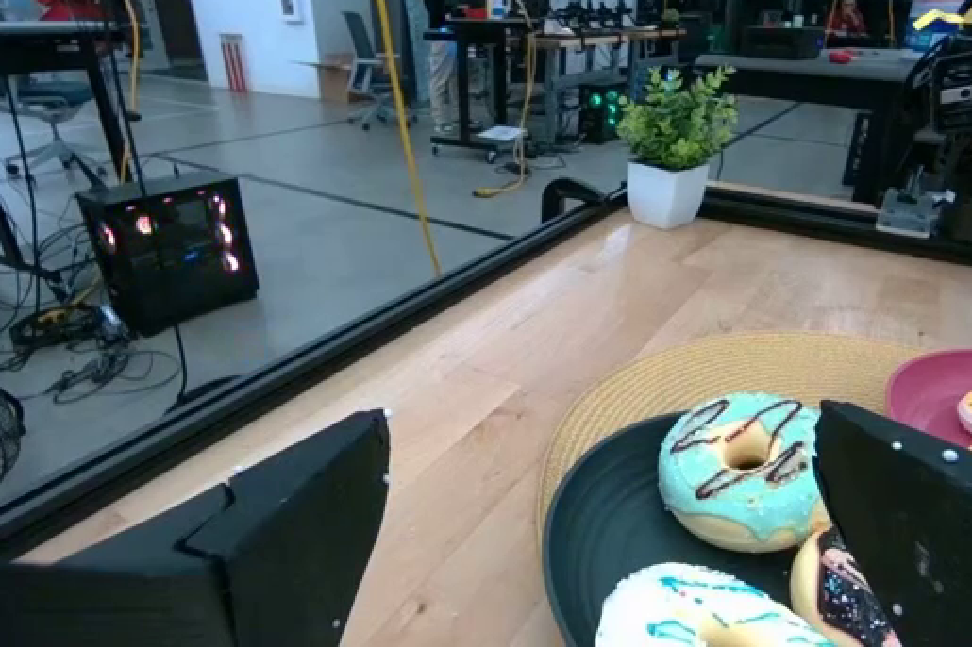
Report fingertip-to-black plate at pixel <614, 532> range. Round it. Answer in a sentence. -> I'd put it at 18 centimetres.
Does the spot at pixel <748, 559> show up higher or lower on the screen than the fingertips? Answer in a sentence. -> In the image, the spot at pixel <748, 559> appears lower than the fingertips.
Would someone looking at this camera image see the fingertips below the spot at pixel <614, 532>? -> No.
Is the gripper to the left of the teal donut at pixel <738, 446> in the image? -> yes
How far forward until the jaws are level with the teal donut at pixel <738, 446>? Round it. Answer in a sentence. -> The teal donut at pixel <738, 446> is 15 centimetres ahead.
